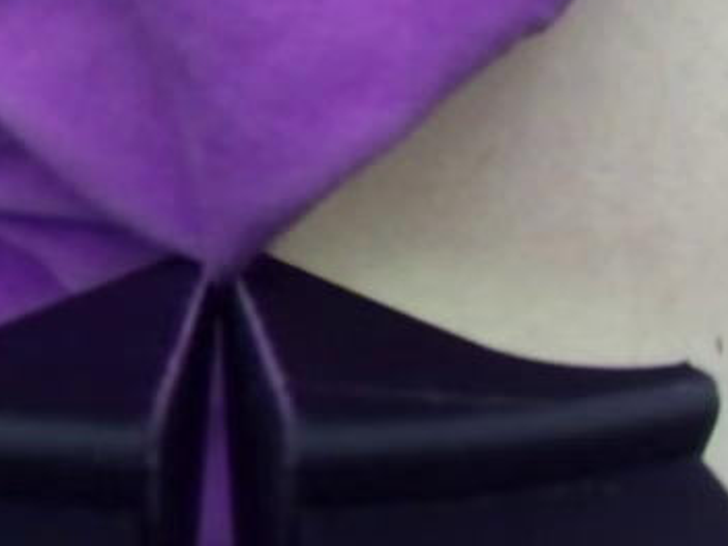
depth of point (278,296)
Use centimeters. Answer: About 7.8 centimeters.
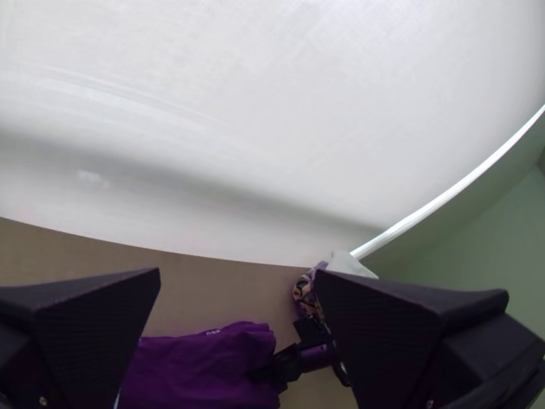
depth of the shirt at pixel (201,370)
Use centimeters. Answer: About 34.1 centimeters.
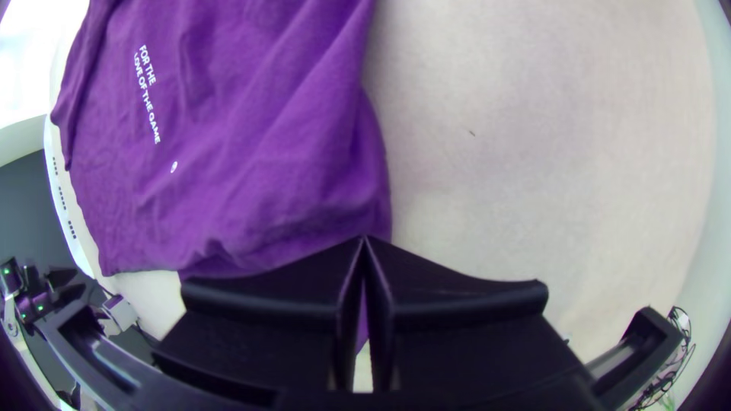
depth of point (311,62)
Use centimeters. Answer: About 11.8 centimeters.
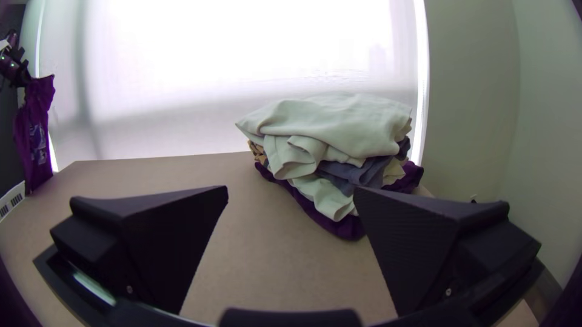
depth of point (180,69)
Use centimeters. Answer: About 56.1 centimeters.
